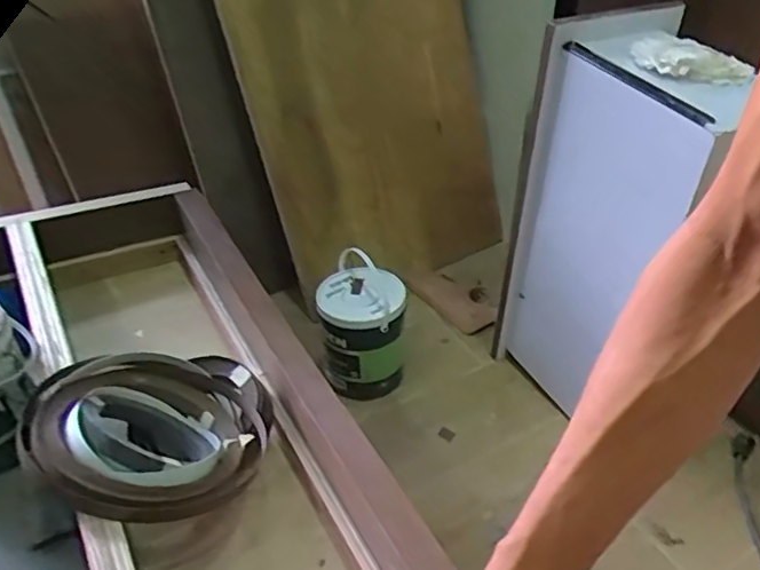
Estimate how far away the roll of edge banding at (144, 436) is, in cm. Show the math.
Endpoints: (16, 433), (270, 433)
Actual size ≈ 32.1 cm
Size in the image = 270 − 16 = 254 px
Focal length ≈ 650 px
Distance from the camera = focal length × actual size ÷ size in the image = 650 × 32.1 ÷ 254 = 82.1 cm
